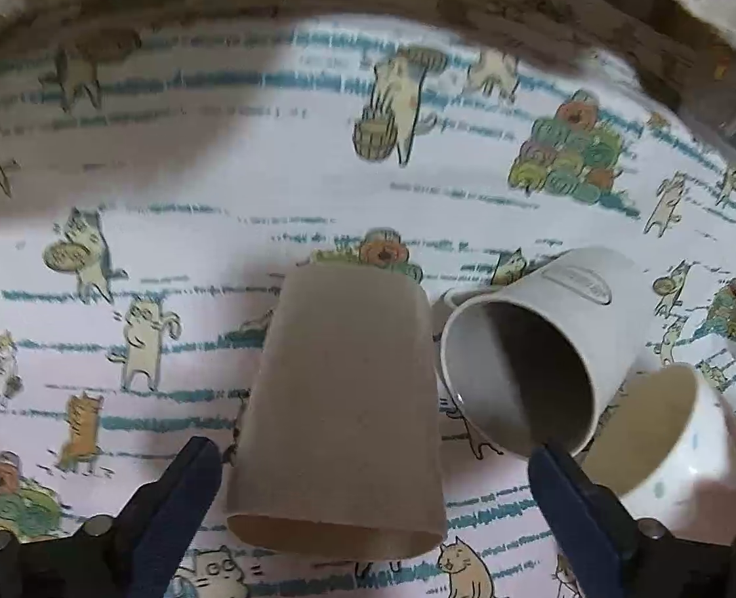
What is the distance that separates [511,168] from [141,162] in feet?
0.56

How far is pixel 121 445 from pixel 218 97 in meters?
0.16

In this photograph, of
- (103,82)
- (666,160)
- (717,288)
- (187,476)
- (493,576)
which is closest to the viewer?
(187,476)

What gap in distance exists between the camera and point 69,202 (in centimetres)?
14.9

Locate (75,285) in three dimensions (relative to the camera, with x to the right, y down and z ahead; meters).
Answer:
(-0.154, -0.010, 0.173)

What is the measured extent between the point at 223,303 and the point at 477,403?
143 mm

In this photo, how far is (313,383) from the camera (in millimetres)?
121

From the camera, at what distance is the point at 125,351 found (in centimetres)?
18.5

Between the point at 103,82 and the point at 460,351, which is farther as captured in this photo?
the point at 460,351

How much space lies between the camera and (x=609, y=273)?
0.577 ft

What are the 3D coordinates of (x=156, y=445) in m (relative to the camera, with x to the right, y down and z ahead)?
(-0.097, 0.065, 0.157)

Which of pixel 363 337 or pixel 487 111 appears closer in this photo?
pixel 363 337

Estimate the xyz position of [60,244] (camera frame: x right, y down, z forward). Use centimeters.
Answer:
(-15.5, -3.1, 15.9)

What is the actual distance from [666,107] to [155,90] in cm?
33.0

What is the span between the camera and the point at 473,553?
0.15m

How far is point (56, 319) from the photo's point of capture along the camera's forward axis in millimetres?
174

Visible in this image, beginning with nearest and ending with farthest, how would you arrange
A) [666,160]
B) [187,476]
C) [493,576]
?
[187,476], [493,576], [666,160]

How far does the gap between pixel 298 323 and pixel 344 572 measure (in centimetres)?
10.2

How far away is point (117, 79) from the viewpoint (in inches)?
4.72

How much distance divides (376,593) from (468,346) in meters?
0.13

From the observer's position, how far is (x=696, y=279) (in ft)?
0.84

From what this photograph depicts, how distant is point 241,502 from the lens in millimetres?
95
